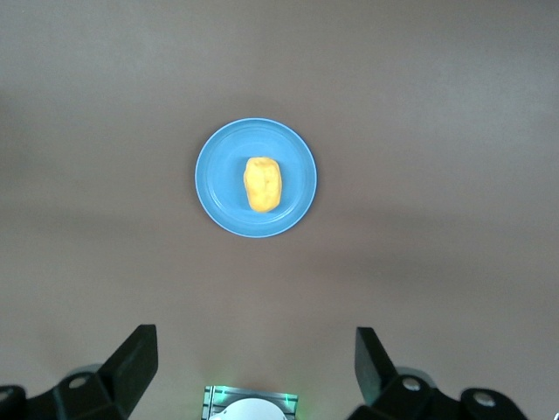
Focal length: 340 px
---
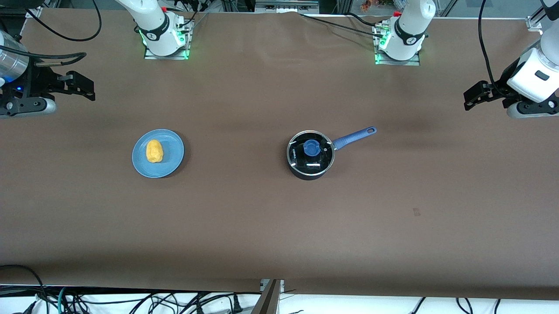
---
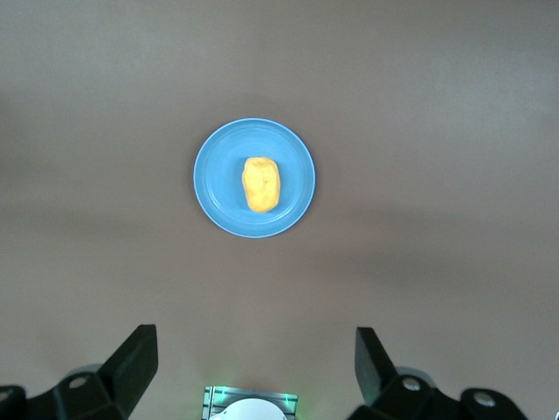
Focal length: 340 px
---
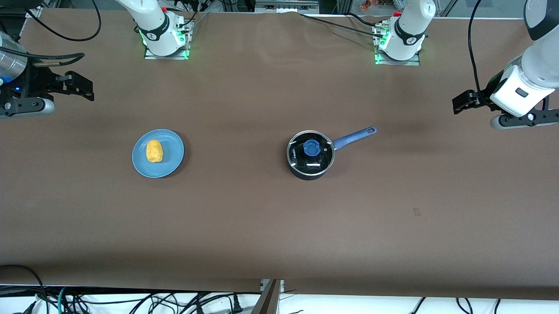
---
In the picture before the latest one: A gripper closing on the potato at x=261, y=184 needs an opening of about 6 cm.
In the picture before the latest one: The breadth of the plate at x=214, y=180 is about 20 cm.
